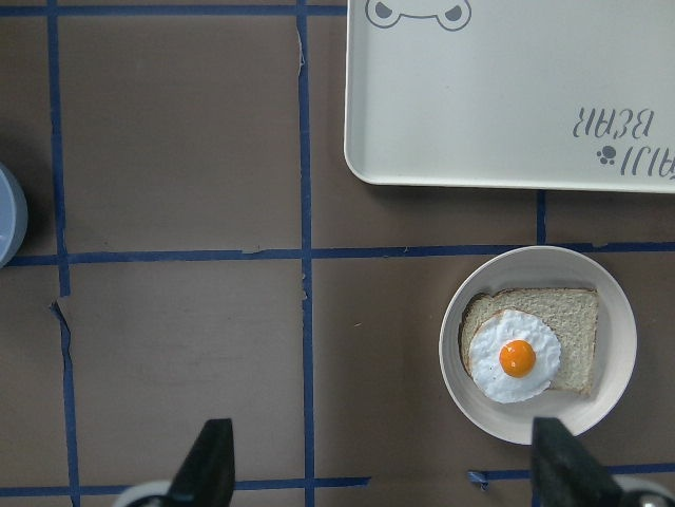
the bread lateral side vs the fingertips ... right
sensor-to-bread distance ... 49.1 centimeters
